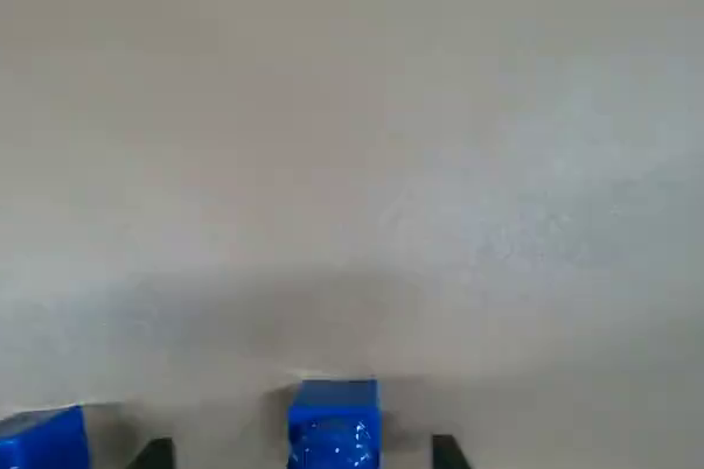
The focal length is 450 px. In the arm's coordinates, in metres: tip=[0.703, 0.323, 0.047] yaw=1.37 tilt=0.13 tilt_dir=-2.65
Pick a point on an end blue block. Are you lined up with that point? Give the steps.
End blue block: at (333, 456)
Where the gripper would land: (307, 440)
Offset right in the image ≈ 0.010 m
Offset up in the image ≈ 0.000 m
Image right, in the arm's axes = (cos(yaw), sin(yaw)) = (cos(1.37), sin(1.37)) = (0.199, 0.980)
Image up, in the arm's axes = (-sin(yaw), cos(yaw)) = (-0.980, 0.199)
Move = offset right × image right + offset up × image up = 0.010 × (0.199, 0.980) + 0.000 × (-0.980, 0.199) = (0.002, 0.010) m
New position = tip + move = (0.703, 0.323) + (0.002, 0.010) = (0.705, 0.333) m
Length of the move = √(0.002² + 0.010²) = 0.010 m
Lined up (within 0.02 m)? 0.010 < 0.02, so yes
